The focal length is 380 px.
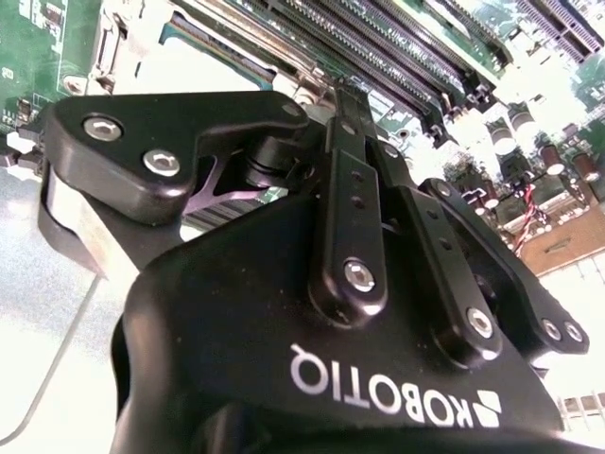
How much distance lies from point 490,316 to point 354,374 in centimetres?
3.2

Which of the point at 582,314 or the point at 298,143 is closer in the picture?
the point at 298,143

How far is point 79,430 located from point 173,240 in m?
0.133

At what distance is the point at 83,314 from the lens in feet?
0.574

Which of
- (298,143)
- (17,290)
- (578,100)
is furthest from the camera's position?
(17,290)

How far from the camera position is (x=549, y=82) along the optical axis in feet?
0.450

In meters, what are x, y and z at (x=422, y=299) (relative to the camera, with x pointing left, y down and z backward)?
(-0.024, 0.014, -0.074)

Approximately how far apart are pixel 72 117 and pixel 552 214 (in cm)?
18.7

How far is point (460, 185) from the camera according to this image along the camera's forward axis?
0.174 metres

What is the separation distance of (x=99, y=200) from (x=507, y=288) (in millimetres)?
94

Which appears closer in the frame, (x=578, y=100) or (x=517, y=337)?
(x=517, y=337)

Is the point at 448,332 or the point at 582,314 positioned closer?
the point at 448,332

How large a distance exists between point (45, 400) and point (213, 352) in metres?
0.150

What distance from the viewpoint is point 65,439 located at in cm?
15.1

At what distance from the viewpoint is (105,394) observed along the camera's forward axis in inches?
6.52

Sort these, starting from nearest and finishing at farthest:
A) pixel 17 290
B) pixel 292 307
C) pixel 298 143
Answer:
pixel 292 307 < pixel 298 143 < pixel 17 290

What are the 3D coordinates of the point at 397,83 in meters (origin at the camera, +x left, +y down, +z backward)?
(-0.036, -0.053, -0.141)

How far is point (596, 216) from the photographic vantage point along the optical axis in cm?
16.0

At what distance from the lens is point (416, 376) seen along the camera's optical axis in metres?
0.060

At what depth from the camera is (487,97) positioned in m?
0.129

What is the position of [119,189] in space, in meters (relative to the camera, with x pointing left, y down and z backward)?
(0.033, -0.007, -0.068)

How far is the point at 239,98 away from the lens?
0.100 meters

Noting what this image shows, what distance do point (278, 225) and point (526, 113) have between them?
0.125 metres
